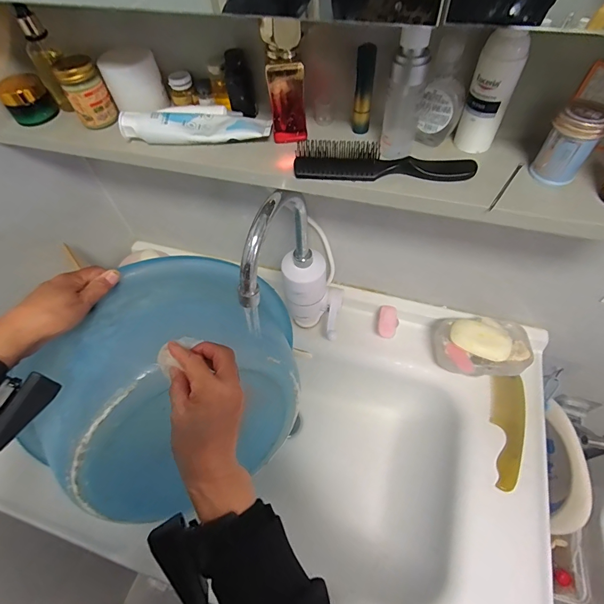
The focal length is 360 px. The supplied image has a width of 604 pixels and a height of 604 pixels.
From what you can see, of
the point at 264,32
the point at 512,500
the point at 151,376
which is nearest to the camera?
the point at 264,32

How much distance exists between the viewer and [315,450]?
2.267 feet

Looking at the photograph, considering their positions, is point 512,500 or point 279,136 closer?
point 279,136

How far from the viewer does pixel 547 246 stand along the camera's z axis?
1.530 ft

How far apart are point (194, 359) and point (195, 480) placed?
104 millimetres

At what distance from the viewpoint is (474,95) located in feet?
1.04

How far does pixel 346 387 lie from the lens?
699mm

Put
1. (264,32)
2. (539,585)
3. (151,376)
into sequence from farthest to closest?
(539,585) → (151,376) → (264,32)

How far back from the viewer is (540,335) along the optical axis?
0.60m

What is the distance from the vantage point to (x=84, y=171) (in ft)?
1.89

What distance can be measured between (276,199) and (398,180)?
121 millimetres

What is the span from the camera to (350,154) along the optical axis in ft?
1.14

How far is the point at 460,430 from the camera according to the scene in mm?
559

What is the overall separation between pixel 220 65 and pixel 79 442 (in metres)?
0.42

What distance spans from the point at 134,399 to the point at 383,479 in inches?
17.63

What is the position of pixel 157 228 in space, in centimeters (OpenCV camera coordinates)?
(-30.8, -15.7, 75.9)

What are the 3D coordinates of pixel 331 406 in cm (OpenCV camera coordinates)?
(5.8, 20.5, 70.3)

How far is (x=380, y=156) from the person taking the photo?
342 millimetres

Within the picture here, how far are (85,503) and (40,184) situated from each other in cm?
44.2

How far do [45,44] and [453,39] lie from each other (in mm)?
430

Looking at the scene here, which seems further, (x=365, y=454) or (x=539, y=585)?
(x=365, y=454)

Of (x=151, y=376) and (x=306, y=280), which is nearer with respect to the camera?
(x=151, y=376)

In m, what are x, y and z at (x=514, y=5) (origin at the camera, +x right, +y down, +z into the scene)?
(0.121, -0.170, 0.204)
